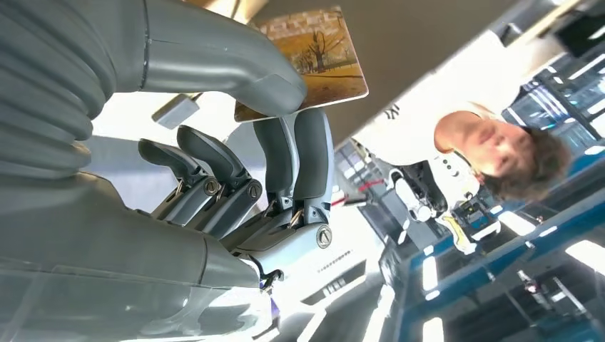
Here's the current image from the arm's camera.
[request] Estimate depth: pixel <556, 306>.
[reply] 1758 millimeters
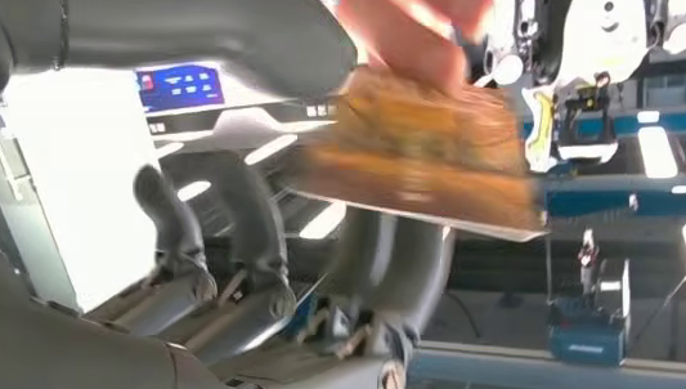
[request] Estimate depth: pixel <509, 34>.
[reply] 1743 millimeters
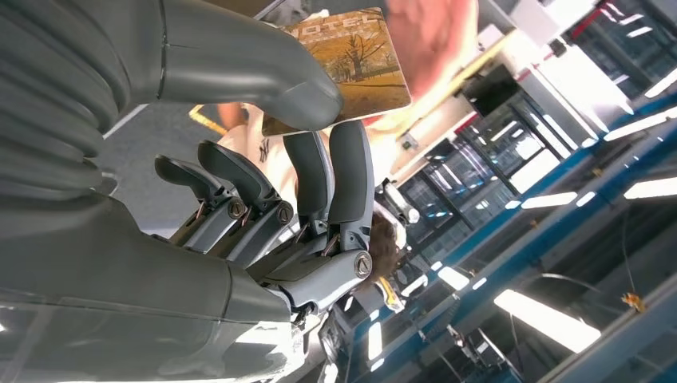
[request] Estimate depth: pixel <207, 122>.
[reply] 2255 millimeters
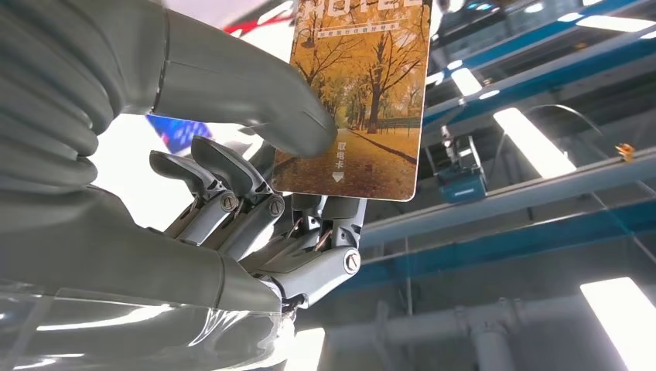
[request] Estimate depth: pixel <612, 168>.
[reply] 1982 millimeters
